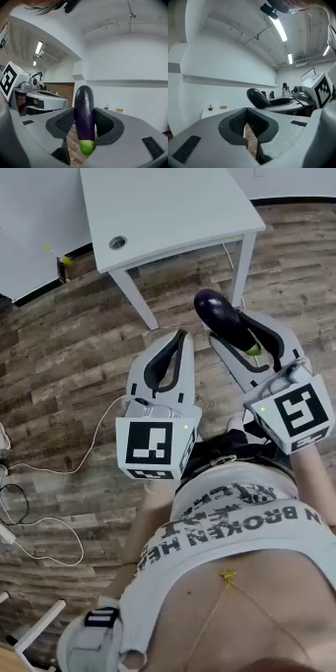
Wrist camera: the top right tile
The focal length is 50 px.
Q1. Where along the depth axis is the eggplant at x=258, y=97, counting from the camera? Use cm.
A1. Roughly 12 cm.

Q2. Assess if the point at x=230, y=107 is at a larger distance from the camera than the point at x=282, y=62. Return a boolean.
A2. False

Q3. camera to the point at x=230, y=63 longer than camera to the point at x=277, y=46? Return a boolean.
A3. False

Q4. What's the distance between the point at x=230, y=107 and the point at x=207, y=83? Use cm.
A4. Somewhere around 96 cm.

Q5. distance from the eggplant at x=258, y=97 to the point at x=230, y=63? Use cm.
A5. Roughly 157 cm.

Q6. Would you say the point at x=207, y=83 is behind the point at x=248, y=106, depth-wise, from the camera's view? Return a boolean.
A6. False

